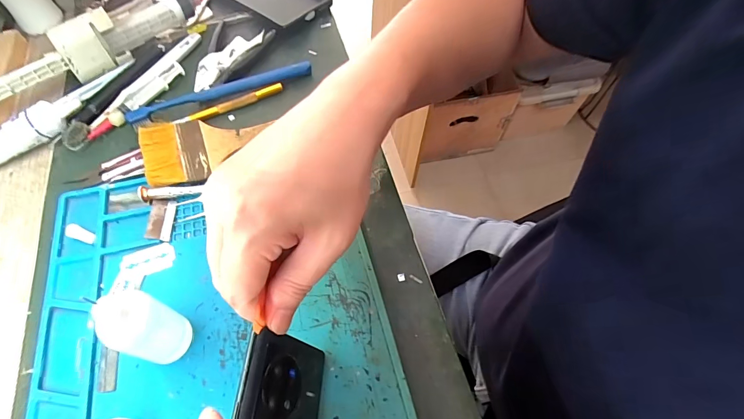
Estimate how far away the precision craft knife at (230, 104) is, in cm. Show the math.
Edge pixels: (181, 122), (283, 85)
Actual size parallel to the image plane ~ 10.7 cm
Size in the image = sqrt((283 - 181)**2 + (122 - 85)**2) = 109 px
Focal length ~ 370 px
Depth = focal length * actual size / size in the image = 370 * 10.7 / 109 = 36.3 cm
